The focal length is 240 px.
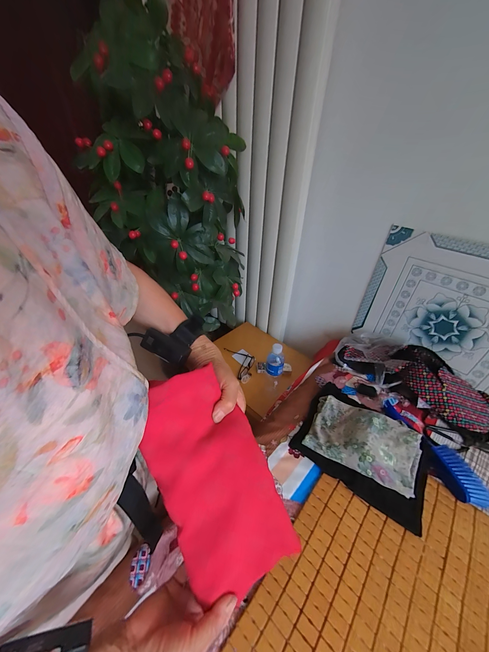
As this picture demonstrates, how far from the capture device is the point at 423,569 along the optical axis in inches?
17.48

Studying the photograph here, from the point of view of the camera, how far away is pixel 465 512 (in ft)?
1.68

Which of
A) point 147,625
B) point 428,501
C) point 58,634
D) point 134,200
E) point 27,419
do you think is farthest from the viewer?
point 134,200

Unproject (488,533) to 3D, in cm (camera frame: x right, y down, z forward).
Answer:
(49.8, 42.5, 48.5)

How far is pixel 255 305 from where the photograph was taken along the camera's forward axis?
3.912 feet

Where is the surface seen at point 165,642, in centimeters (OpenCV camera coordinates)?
(-7.9, 31.8, 23.9)

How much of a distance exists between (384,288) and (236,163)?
2.233ft

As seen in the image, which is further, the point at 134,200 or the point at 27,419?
the point at 134,200

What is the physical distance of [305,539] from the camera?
0.46 meters

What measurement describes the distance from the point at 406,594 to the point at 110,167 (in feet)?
4.09

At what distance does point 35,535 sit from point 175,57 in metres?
1.07

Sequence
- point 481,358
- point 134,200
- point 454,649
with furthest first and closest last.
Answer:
point 134,200 → point 481,358 → point 454,649

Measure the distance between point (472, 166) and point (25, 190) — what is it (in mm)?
642

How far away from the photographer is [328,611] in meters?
0.39

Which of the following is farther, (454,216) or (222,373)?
(454,216)

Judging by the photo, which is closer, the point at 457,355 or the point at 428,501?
the point at 428,501

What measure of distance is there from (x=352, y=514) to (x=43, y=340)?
63.2 cm

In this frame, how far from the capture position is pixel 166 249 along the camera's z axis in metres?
0.82

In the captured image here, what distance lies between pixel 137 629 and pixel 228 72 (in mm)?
1272

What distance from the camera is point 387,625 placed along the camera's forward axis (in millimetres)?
389

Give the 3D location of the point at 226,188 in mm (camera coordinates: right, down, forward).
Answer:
(-66, -490, 847)

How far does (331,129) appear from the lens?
0.65 metres

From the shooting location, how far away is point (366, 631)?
15.00 inches
